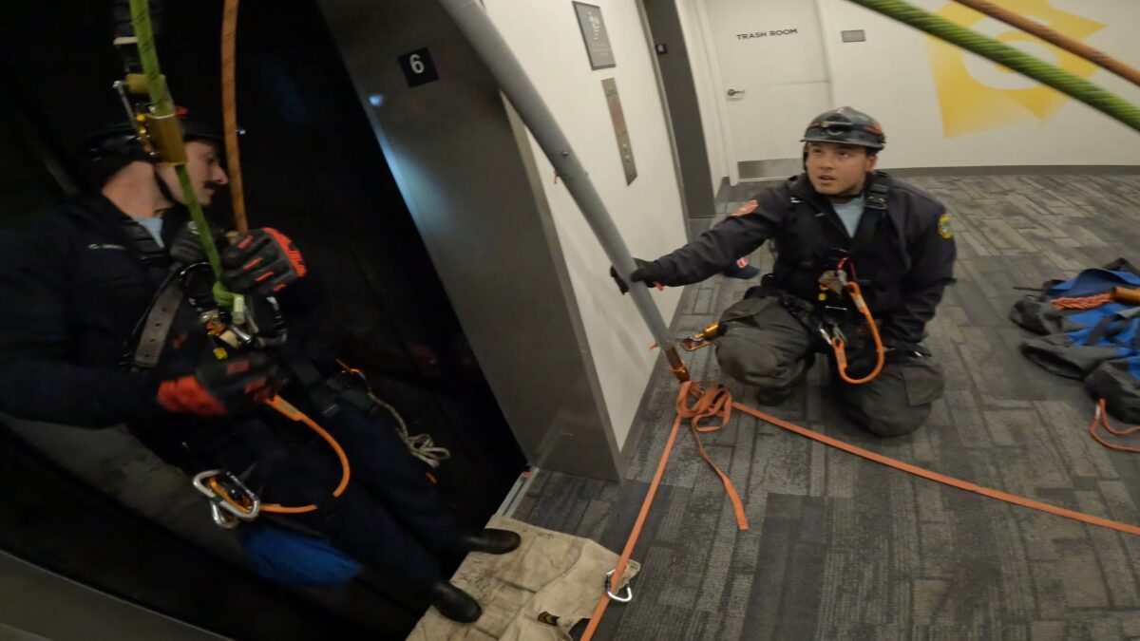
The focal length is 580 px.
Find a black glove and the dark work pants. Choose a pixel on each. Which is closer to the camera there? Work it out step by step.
Black glove: at (223, 386), depth ≈ 105.7 cm
Dark work pants: at (788, 350), depth ≈ 179.6 cm
Compare the depths: 105.7 < 179.6
Closer to the camera: black glove
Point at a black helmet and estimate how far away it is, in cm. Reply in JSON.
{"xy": [131, 146], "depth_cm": 105.9}
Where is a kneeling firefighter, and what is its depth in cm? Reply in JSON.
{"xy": [833, 278], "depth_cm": 168.3}
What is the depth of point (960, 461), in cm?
160.9
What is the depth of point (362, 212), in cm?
149.6
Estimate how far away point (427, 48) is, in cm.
124.7
